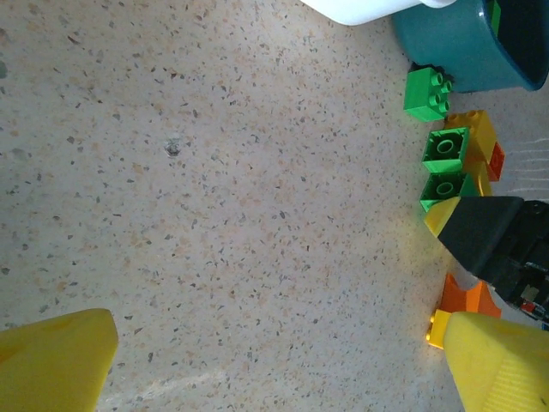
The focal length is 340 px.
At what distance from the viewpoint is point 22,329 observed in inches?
3.03

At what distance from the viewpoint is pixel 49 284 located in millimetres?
123

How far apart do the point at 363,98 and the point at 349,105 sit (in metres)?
0.02

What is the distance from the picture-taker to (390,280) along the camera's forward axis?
10.36 inches

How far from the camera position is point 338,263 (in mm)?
224

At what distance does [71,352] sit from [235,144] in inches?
4.65

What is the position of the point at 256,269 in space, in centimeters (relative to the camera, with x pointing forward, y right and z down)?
(18.2, -1.0, 3.5)

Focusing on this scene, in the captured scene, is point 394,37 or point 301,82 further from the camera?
point 394,37

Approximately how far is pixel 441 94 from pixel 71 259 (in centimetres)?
27.3

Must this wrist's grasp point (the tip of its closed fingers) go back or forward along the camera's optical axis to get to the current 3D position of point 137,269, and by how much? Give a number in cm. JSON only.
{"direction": "forward", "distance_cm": 5.0}

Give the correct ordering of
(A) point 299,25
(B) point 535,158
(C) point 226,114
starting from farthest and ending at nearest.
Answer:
(B) point 535,158
(A) point 299,25
(C) point 226,114

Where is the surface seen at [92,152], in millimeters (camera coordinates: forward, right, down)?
(130, -72, -21)

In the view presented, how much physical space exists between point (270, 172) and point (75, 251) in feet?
0.33

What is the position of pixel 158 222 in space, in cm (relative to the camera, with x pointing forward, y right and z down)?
(14.8, -5.1, 0.8)

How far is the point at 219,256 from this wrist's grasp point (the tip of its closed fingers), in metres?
0.08

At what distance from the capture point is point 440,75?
0.26 m

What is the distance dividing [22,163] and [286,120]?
126mm

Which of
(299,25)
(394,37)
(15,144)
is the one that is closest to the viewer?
(15,144)

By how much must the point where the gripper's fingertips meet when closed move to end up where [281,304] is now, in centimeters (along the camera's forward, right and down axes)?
(10.1, 0.3, 2.3)

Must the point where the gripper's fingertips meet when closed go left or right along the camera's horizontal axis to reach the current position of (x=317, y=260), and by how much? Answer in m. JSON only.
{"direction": "right", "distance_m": 0.026}

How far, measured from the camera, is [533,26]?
0.29m

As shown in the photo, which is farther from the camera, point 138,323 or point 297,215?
point 297,215

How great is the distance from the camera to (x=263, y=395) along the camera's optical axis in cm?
18.8

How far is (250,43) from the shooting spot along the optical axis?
0.17 m

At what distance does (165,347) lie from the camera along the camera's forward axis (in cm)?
15.2

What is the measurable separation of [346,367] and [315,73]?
0.20 m

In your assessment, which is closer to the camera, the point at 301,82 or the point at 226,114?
the point at 226,114
